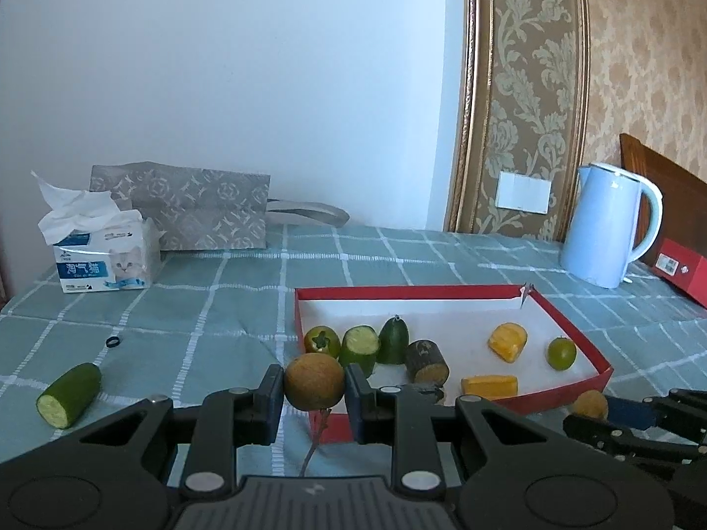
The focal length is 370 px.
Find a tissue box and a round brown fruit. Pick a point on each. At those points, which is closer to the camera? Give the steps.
Tissue box: at (103, 258), depth ~ 40.9 cm
Round brown fruit: at (315, 381), depth ~ 13.2 cm
Comparison: 13.2 < 40.9
Closer to the camera: round brown fruit
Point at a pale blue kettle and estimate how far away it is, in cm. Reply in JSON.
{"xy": [608, 231], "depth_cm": 53.8}
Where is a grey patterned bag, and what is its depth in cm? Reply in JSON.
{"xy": [199, 214], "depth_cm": 54.7}
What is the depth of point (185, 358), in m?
0.335
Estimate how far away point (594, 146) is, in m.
0.807
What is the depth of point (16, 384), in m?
0.258
